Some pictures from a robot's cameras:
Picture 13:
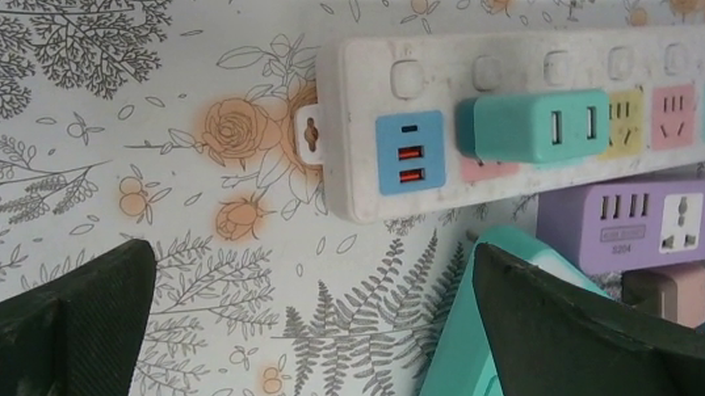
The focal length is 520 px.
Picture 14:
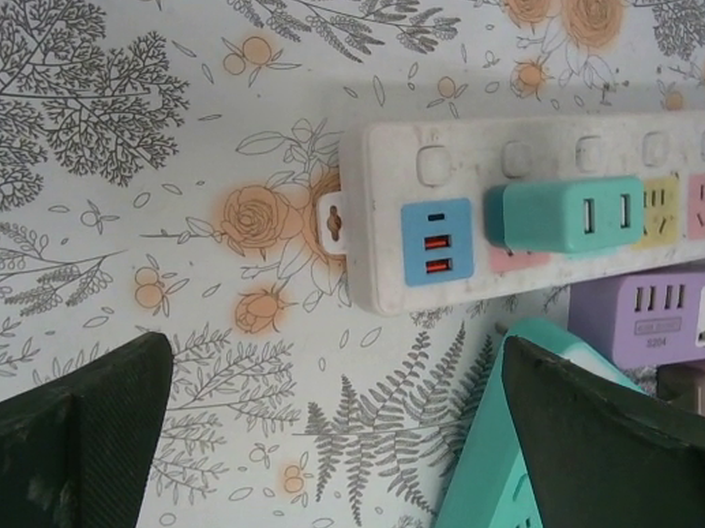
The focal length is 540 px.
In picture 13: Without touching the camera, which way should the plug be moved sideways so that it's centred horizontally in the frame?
left
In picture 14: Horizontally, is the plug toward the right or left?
right
